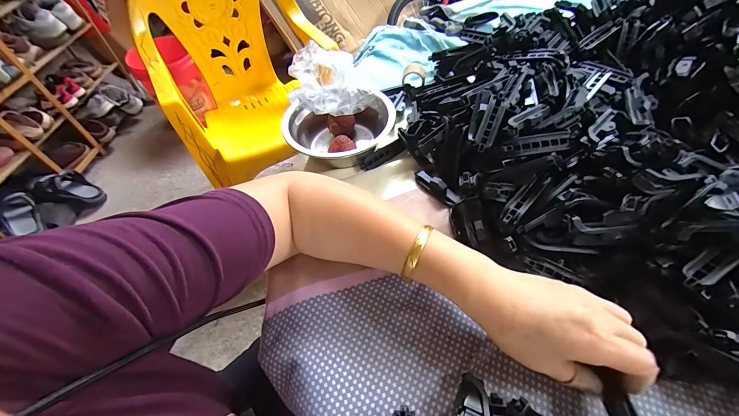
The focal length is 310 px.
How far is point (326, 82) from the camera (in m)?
0.365
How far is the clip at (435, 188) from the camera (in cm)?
36.0
